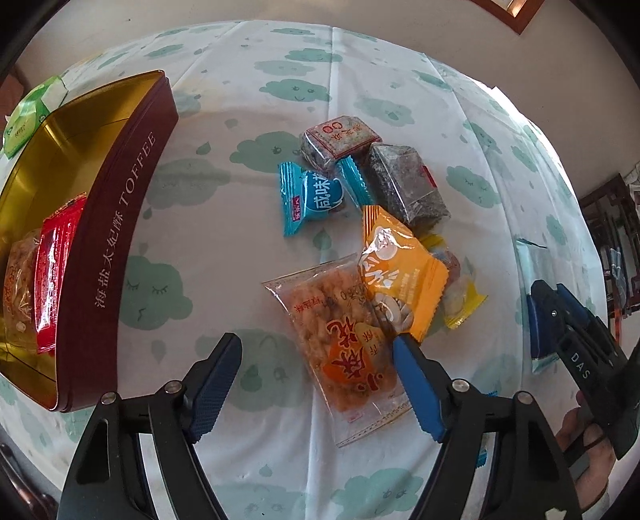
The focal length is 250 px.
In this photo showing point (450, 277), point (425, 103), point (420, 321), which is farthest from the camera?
point (425, 103)

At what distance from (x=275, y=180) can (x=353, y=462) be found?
0.601 ft

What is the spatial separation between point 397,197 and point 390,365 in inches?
3.70

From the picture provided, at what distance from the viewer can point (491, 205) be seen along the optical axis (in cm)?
18.9

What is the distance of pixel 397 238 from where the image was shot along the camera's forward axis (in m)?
0.115

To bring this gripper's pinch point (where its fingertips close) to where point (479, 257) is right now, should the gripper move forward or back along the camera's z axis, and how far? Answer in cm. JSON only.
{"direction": "forward", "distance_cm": 3.6}

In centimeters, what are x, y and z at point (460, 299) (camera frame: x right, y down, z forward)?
(8.6, 1.7, 13.2)

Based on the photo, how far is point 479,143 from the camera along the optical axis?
0.724ft

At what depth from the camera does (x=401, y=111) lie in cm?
20.4

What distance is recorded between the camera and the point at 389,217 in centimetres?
12.7

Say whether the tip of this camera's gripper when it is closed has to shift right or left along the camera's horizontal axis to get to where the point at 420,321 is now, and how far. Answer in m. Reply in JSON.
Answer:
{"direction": "right", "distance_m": 0.045}

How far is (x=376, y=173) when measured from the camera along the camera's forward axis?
14.9cm

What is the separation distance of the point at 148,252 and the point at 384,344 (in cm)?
14.5

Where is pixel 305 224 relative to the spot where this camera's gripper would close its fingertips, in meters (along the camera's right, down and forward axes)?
(-0.008, -0.063, 0.017)

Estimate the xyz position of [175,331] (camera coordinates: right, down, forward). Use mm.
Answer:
(-79, 32, 117)

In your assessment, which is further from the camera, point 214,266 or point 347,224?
point 347,224

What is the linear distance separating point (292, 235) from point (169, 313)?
8.5 cm

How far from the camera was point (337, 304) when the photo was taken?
0.116 metres

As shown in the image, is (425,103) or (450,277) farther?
(425,103)

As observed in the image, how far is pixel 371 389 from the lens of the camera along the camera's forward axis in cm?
11.0

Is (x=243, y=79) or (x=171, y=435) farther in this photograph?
(x=243, y=79)

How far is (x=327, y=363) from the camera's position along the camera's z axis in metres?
0.110

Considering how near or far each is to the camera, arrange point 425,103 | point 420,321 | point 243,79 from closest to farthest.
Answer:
point 420,321 → point 243,79 → point 425,103

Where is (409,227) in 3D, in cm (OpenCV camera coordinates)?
(5.3, -2.6, 13.7)

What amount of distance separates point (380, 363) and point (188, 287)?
0.360 ft

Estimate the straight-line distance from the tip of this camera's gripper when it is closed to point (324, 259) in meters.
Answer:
0.044

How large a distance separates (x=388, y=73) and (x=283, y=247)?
0.278 m
